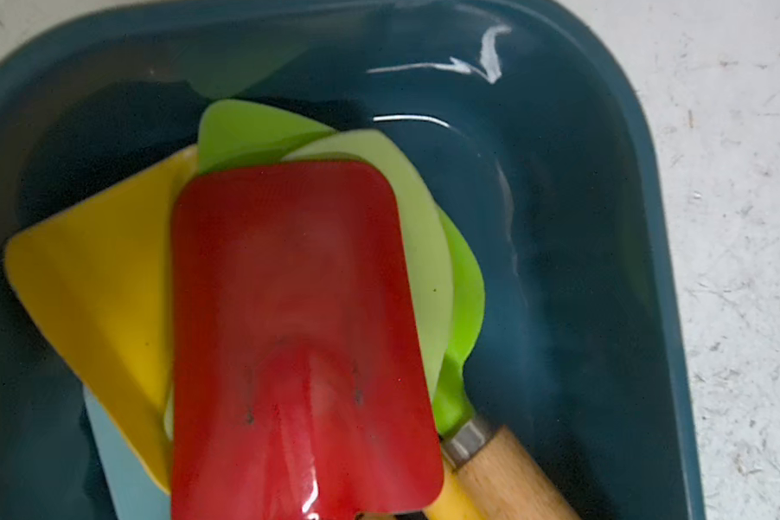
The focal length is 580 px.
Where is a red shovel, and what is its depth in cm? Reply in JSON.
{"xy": [302, 435], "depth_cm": 14.5}
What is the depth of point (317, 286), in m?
0.151
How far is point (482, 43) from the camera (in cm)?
16.2
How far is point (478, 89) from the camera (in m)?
0.185
